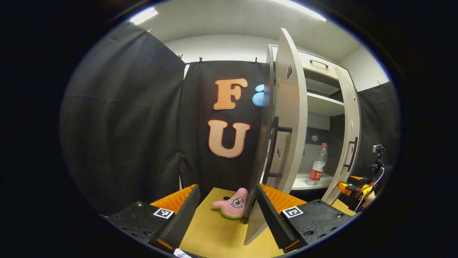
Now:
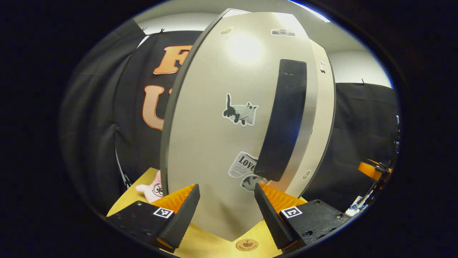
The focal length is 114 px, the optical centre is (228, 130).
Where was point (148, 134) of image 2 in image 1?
[214, 162]
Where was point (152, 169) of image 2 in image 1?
[216, 188]
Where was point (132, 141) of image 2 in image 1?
[196, 166]
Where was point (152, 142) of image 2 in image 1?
[219, 167]
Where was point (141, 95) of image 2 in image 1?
[204, 127]
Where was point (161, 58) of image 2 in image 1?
[216, 93]
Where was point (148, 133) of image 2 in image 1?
[214, 161]
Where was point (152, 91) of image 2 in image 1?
[216, 125]
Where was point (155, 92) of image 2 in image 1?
[219, 126]
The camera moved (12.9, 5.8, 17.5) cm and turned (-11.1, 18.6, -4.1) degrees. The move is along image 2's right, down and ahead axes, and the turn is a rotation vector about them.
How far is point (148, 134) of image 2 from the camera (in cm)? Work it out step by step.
In image 1: (214, 162)
Lens distortion: too large to triangulate
Depth by eye ≈ 58.9 cm
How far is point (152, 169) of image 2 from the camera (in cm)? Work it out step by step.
In image 1: (216, 188)
Lens distortion: too large to triangulate
Depth by eye ≈ 62.7 cm
